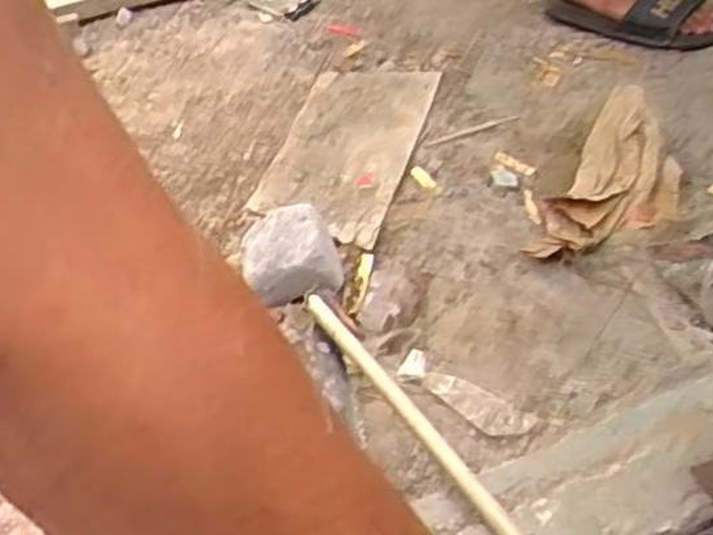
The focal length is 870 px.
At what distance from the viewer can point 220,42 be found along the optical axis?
4.503 feet

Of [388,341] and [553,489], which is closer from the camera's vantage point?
[553,489]

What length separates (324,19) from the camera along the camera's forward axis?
138.8 centimetres

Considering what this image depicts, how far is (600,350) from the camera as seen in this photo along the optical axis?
0.865 metres

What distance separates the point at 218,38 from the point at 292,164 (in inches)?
15.01

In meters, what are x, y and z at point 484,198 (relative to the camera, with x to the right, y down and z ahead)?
(0.151, -0.081, 1.039)

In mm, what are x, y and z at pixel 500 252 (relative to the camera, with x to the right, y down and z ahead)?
(157, -17, 967)

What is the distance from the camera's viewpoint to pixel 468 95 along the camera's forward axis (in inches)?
46.80

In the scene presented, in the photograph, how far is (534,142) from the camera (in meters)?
1.090

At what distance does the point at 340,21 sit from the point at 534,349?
0.723 metres

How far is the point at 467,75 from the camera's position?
1228mm

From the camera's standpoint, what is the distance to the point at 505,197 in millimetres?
1035

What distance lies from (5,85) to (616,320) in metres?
0.868

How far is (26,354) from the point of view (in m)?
0.099

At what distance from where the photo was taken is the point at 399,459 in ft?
2.632

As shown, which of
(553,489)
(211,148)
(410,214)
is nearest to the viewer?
(553,489)

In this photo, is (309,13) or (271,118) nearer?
(271,118)

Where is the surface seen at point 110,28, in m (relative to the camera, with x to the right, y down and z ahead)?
(-0.401, -0.391, 1.406)

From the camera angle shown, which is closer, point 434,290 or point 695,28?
point 434,290

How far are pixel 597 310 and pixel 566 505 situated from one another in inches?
10.64

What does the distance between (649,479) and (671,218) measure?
395 millimetres

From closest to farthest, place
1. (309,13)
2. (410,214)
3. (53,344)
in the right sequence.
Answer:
1. (53,344)
2. (410,214)
3. (309,13)

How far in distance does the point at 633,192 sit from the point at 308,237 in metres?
0.380
